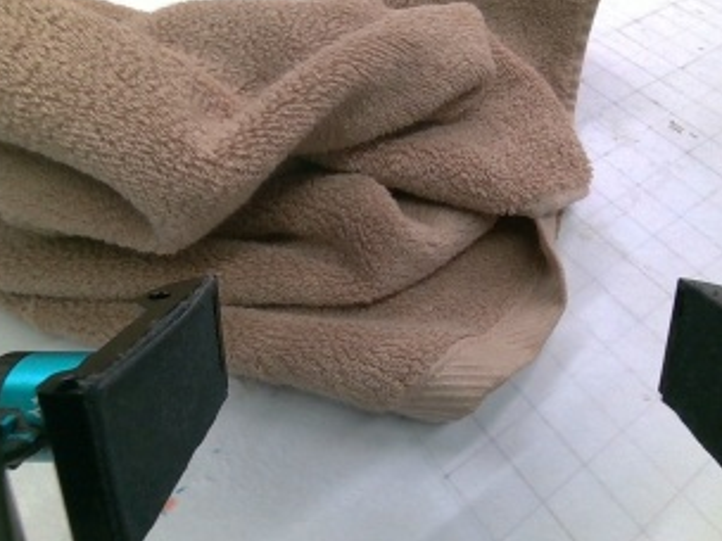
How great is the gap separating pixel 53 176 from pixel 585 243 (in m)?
0.197

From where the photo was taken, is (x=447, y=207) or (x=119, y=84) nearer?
(x=119, y=84)

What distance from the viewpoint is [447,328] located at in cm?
17.5

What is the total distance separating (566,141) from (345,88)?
0.098 m

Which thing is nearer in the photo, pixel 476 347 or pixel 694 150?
pixel 476 347

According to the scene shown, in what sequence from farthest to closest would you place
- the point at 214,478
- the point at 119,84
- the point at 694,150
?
1. the point at 694,150
2. the point at 214,478
3. the point at 119,84

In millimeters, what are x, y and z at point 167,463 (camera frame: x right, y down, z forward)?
(-29, 29, 78)

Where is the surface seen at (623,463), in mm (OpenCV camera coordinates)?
(87, 64, 164)

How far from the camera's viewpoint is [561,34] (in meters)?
0.219

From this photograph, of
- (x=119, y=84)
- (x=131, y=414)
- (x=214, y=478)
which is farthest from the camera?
(x=214, y=478)

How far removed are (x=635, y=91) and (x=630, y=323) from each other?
6.16 inches

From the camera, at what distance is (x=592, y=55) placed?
11.84 inches

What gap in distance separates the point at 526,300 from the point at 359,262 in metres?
0.064

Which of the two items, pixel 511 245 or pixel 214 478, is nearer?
pixel 214 478

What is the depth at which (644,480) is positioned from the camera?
0.161 meters

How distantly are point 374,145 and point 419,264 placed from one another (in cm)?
4.4

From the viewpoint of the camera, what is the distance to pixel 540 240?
0.643 ft

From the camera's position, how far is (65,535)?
151mm

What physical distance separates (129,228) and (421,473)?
117mm

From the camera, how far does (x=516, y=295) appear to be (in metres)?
0.190

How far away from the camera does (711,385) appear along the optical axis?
0.084 meters

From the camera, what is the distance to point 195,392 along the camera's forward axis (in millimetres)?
88

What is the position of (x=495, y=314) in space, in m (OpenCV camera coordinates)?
(0.049, 0.016, 0.185)
